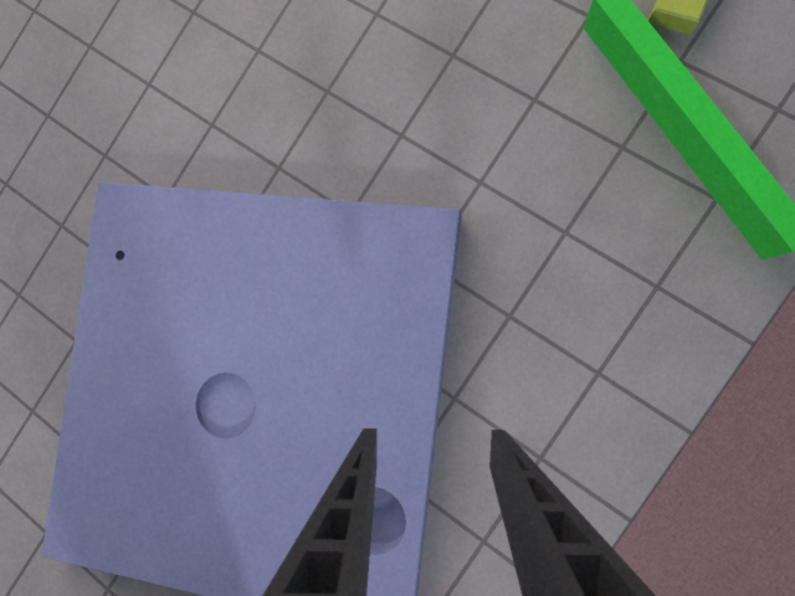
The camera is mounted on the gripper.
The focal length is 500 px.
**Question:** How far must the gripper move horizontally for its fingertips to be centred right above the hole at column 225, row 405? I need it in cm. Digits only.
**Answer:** 9

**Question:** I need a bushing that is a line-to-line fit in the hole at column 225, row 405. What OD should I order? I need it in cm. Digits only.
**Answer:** 3

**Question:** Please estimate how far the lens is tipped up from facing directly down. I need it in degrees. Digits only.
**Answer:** 11

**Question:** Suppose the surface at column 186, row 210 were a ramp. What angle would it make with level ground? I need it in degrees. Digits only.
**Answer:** 0

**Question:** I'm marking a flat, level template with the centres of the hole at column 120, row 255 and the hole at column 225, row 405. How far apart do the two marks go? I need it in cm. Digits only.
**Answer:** 8

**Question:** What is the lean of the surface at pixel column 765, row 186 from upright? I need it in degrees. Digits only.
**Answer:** 90

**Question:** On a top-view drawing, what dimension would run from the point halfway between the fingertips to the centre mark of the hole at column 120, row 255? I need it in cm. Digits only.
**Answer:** 16

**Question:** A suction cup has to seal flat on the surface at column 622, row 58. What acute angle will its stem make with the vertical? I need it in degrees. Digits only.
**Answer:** 90

